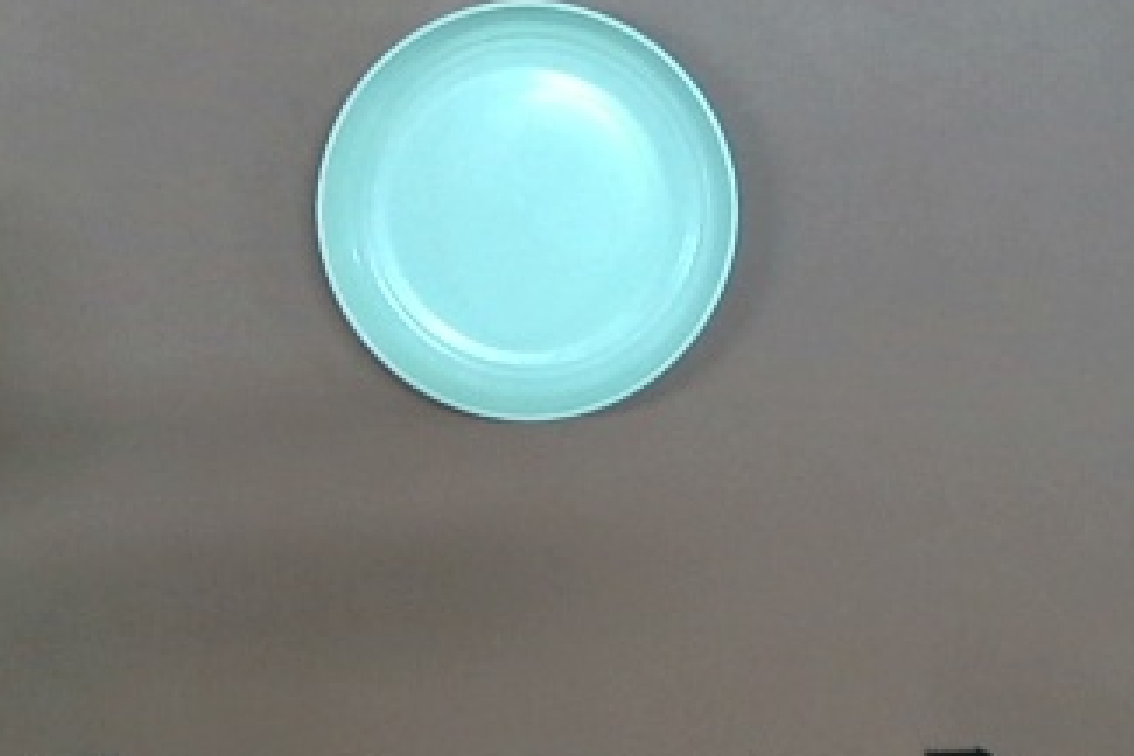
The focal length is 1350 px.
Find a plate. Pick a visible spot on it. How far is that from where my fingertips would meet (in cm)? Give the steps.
Where the fingertips would meet: at (540, 742), depth ≈ 15.5 cm
Plate: at (530, 208), depth ≈ 65.2 cm
Ahead = object depth - fingertip depth = 65.2 - 15.5 = 49.7 cm
Right of the fingertips ≈ -3.6 cm
Down from the fingertips ≈ -8.8 cm
Distance = sqrt(ahead^2 + right^2 + down^2) = sqrt(49.7^2 + (-3.6)^2 + (-8.8)^2) = 50.6 cm
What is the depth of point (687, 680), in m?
0.688
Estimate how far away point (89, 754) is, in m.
0.691
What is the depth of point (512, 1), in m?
0.626
